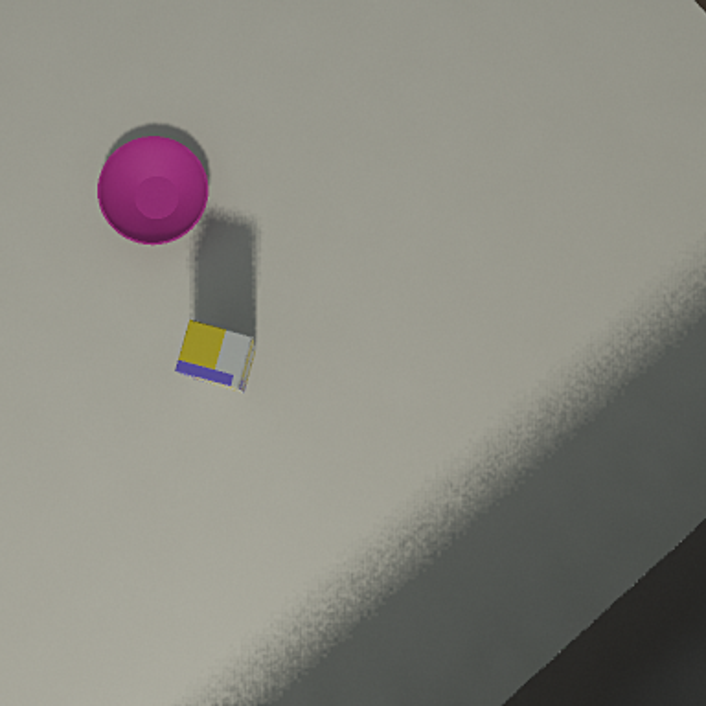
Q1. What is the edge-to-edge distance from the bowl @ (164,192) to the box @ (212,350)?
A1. 7.4 centimetres

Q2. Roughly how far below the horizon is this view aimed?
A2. 82 degrees

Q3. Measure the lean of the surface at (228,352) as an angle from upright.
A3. 90 degrees

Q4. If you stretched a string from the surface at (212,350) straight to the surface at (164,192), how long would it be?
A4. 18.7 centimetres

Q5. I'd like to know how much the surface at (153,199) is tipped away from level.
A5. 0 degrees

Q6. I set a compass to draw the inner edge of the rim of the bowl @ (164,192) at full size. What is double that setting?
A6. 7.9 centimetres

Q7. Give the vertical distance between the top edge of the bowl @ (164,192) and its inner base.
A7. 2.0 centimetres

